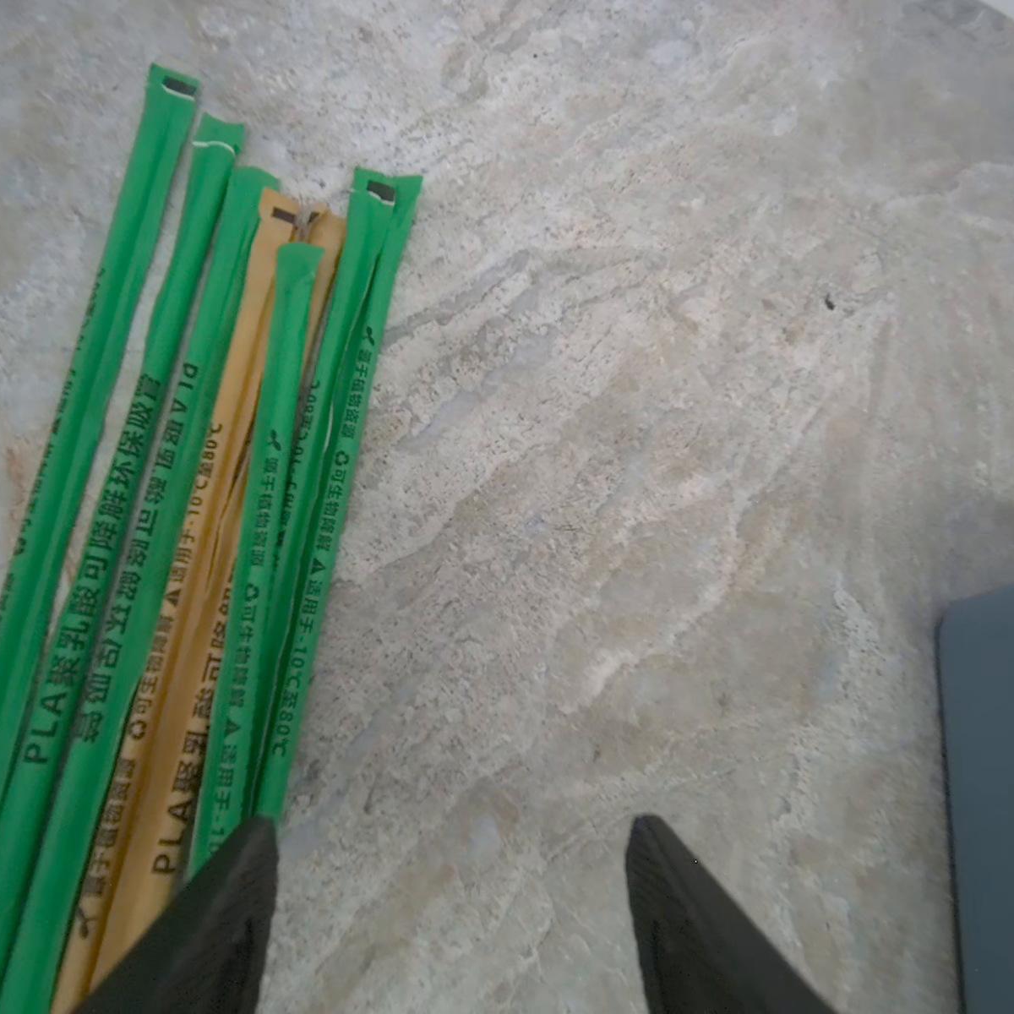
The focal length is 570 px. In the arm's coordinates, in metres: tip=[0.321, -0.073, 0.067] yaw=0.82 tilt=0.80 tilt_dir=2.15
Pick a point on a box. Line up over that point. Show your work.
Box: at (1010, 791)
Going straight down, the gripper lands at: (411, 790)
Gap right in the image ≈ 0.164 m
Gap up in the image ≈ -0.004 m
Image right, in the arm's axes = (cos(yaw), sin(yaw)) = (cos(0.82), sin(0.82)) = (0.682, 0.731)
Image up, in the arm's axes = (-sin(yaw), cos(yaw)) = (-0.731, 0.682)
Move = gap right × image right + gap up × image up = 0.164 × (0.682, 0.731) + (-0.004) × (-0.731, 0.682) = (0.115, 0.117) m
Target = tip + move = (0.321, -0.073) + (0.115, 0.117) = (0.436, 0.044) m
Distance to move = √(0.115² + 0.117²) = 0.164 m
Lined up to begin with (within 0.02 m)? 0.164 ≥ 0.02, so no
